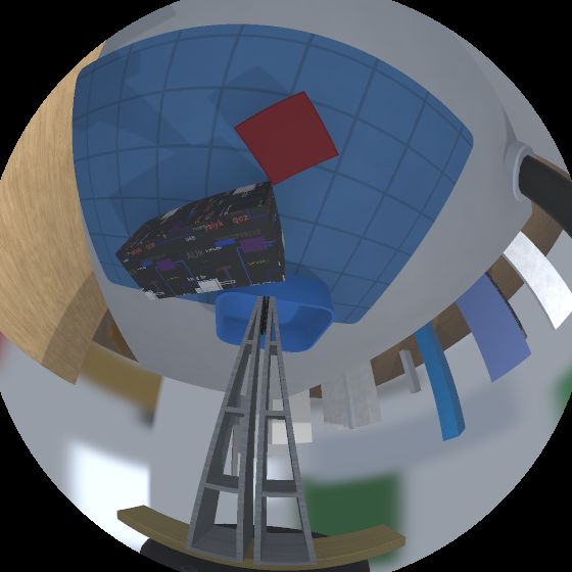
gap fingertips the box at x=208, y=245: 5.9 cm.
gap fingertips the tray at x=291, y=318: 18.5 cm.
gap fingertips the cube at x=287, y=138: 9.5 cm.
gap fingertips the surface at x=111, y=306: 39.7 cm.
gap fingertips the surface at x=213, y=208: 7.5 cm.
